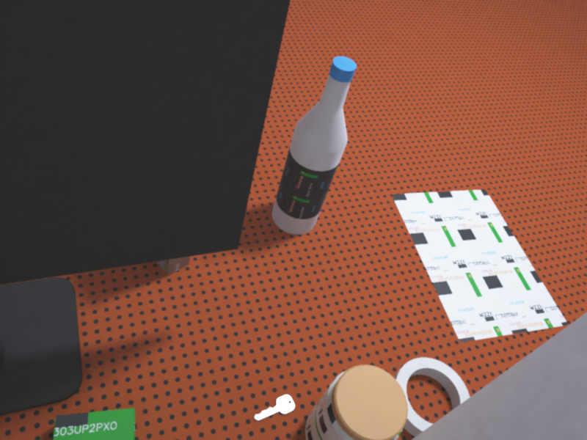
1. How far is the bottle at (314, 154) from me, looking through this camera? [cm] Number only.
68
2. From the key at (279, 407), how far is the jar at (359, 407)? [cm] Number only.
15
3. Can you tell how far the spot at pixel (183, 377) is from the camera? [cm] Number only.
63
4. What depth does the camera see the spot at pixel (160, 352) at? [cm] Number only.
64
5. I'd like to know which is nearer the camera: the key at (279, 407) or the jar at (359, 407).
jar
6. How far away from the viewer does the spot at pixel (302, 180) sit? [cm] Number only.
72
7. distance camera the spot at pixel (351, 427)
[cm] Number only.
51
